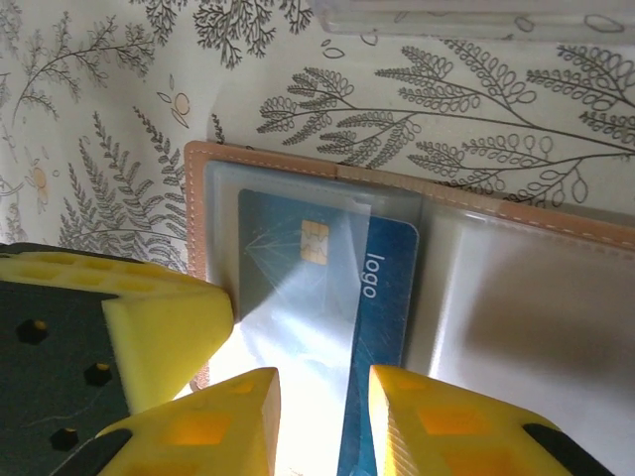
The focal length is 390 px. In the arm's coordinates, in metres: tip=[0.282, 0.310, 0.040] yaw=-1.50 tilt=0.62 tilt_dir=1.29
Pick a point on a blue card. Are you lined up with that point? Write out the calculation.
Blue card: pixel (387, 268)
Where the gripper would land if it went straight down: (355, 356)
Gap right in the image ~ 0.008 m
Gap up in the image ~ 0.027 m
Image right, in the arm's axes = (cos(yaw), sin(yaw)) = (cos(-1.50), sin(-1.50)) = (0.071, -0.997)
Image up, in the arm's axes = (-sin(yaw), cos(yaw)) = (0.997, 0.071)
Move = gap right * image right + gap up * image up = 0.008 * (0.071, -0.997) + 0.027 * (0.997, 0.071) = (0.027, -0.006) m
Target = tip + move = (0.282, 0.310) + (0.027, -0.006) = (0.309, 0.304) m
Distance to move = sqrt(0.027**2 + (-0.006)**2) = 0.028 m
Lined up (within 0.02 m)? 0.028 >= 0.02, so no
